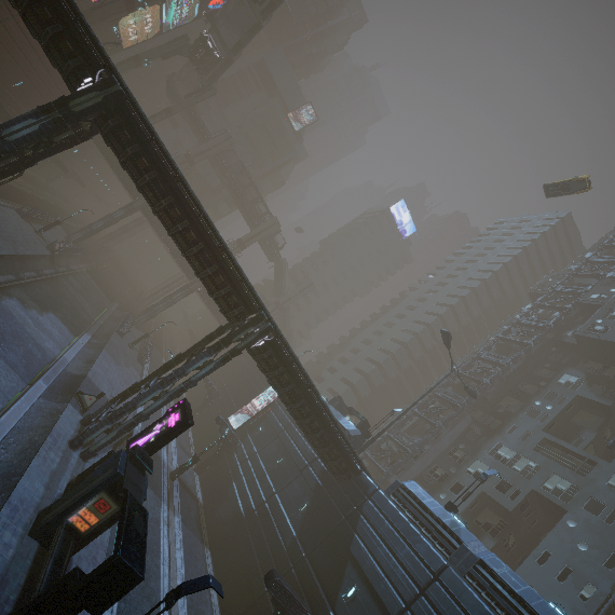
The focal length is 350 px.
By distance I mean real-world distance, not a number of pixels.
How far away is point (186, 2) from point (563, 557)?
80.9 meters

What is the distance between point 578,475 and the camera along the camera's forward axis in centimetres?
3070

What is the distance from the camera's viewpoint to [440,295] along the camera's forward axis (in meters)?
69.6

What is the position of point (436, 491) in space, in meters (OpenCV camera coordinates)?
(13.24, 18.90, 35.70)

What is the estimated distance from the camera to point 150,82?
75.0 m

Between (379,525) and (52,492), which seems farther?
(379,525)

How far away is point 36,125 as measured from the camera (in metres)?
15.1

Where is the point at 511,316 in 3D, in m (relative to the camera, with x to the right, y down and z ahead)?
(31.26, 1.38, 53.16)

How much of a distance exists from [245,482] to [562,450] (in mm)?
30422

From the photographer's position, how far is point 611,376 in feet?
122

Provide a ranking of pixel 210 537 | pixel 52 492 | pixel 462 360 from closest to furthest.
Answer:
pixel 52 492
pixel 210 537
pixel 462 360

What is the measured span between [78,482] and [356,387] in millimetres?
47793

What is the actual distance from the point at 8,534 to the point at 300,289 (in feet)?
196

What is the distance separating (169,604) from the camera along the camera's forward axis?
827cm

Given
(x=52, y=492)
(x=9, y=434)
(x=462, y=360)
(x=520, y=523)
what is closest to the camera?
(x=52, y=492)

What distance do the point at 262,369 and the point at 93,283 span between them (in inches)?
1576

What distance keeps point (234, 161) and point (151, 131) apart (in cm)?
5957

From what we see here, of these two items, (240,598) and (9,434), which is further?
(240,598)

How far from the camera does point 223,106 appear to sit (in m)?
76.1

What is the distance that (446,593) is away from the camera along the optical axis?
16.1 m

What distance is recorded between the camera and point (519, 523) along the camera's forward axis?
104ft

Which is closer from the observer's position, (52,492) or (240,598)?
(52,492)

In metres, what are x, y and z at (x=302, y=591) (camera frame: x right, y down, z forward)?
(-0.28, 15.88, 19.35)
